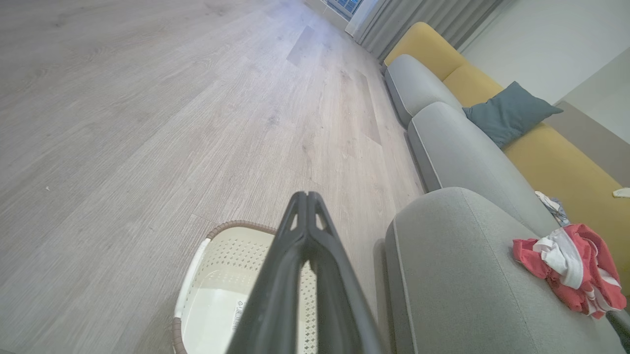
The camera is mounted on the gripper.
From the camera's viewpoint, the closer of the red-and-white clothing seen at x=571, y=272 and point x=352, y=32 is the red-and-white clothing seen at x=571, y=272.
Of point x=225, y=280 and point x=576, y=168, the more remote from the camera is point x=576, y=168.
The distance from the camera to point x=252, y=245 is 46.2 cm.
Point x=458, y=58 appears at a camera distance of 256.7 cm.
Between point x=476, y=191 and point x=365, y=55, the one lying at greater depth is point x=365, y=55.
